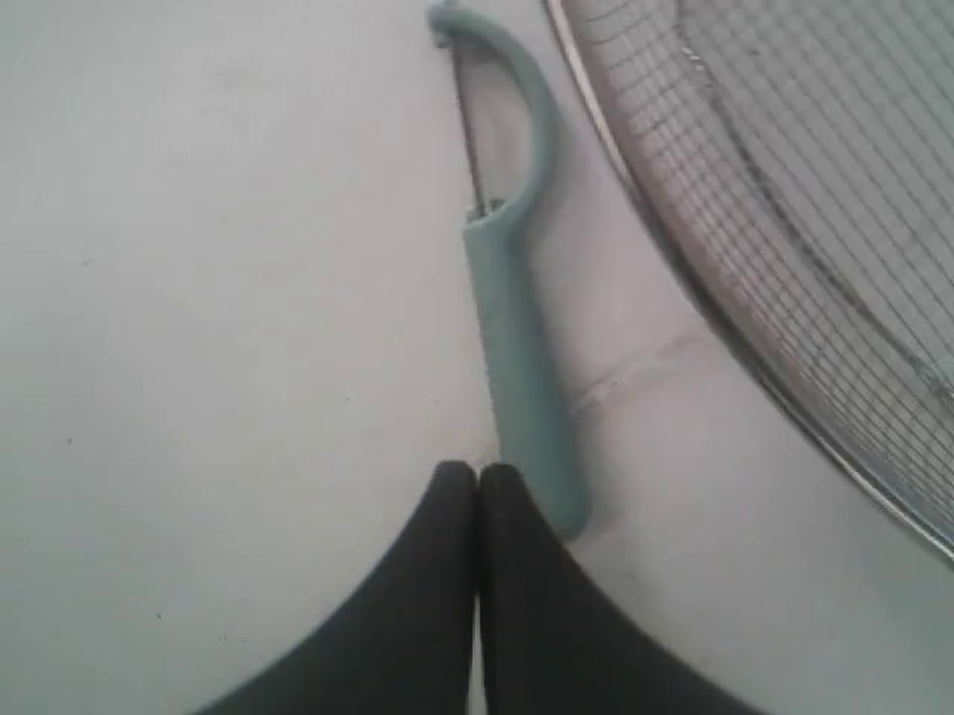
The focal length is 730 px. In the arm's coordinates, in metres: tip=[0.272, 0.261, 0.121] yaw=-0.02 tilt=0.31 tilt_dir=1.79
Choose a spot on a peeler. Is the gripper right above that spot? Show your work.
Peeler: at (515, 298)
Spot straight below the gripper: (492, 410)
Gap right in the image ≈ 0.005 m
Gap up in the image ≈ 0.033 m
Image right, in the arm's axes = (cos(yaw), sin(yaw)) = (cos(-0.02), sin(-0.02)) = (1.000, -0.020)
Image up, in the arm's axes = (-sin(yaw), cos(yaw)) = (0.020, 1.000)
Move = gap right × image right + gap up × image up = 0.005 × (1.000, -0.020) + 0.033 × (0.020, 1.000) = (0.006, 0.033) m
Goal = tip + move = (0.272, 0.261) + (0.006, 0.033) = (0.278, 0.294) m
Distance to move = √(0.006² + 0.033²) = 0.034 m
Lined up (within 0.02 m)? 0.034 ≥ 0.02, so no
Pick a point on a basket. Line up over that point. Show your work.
Basket: at (775, 179)
Spot straight below the gripper: (492, 410)
Gap right in the image ≈ 0.083 m
Gap up in the image ≈ 0.071 m
Image right, in the arm's axes = (cos(yaw), sin(yaw)) = (cos(-0.02), sin(-0.02)) = (1.000, -0.020)
Image up, in the arm's axes = (-sin(yaw), cos(yaw)) = (0.020, 1.000)
Move = gap right × image right + gap up × image up = 0.083 × (1.000, -0.020) + 0.071 × (0.020, 1.000) = (0.084, 0.069) m
Goal = tip + move = (0.272, 0.261) + (0.084, 0.069) = (0.356, 0.330) m
Distance to move = √(0.084² + 0.069²) = 0.109 m
Lined up already (within 0.02 m)? 0.109 ≥ 0.02, so no
